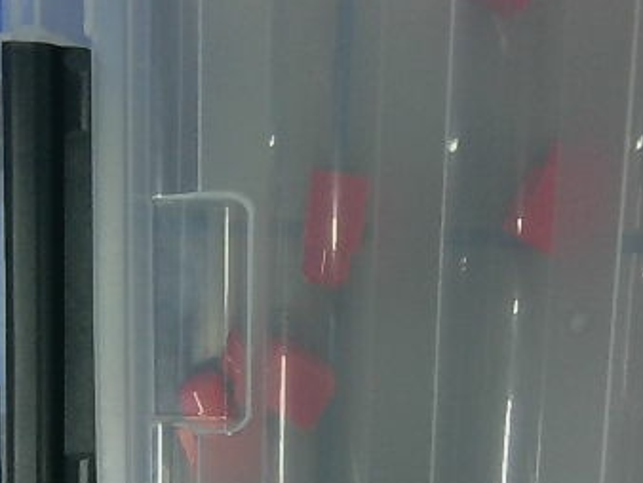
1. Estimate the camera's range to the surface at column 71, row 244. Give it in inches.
12 in
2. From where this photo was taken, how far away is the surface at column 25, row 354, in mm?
294 mm
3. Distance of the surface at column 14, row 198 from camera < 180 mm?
No
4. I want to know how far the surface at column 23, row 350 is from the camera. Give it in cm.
29 cm
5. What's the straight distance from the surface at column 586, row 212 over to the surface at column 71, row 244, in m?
0.17 m
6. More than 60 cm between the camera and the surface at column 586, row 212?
No
